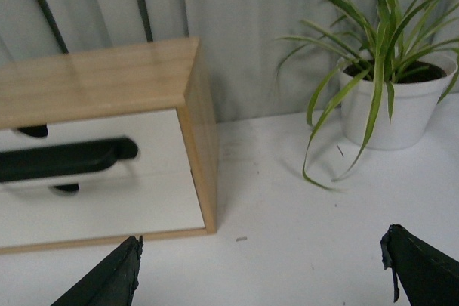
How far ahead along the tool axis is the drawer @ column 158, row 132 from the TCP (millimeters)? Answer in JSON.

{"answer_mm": 220}

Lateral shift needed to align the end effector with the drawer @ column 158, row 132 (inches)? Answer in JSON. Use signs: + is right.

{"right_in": -3}

